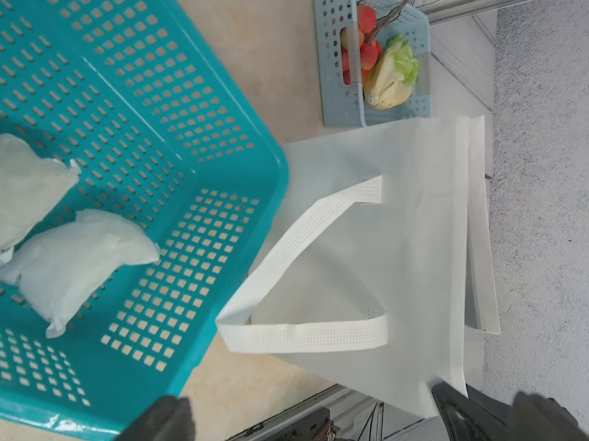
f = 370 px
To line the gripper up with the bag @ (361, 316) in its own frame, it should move 1.9 centimetres right and 13.7 centimetres down.
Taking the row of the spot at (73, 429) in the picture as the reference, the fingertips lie above it.
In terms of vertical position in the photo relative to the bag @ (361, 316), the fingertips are further down.
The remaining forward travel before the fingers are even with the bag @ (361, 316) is 17.2 centimetres.
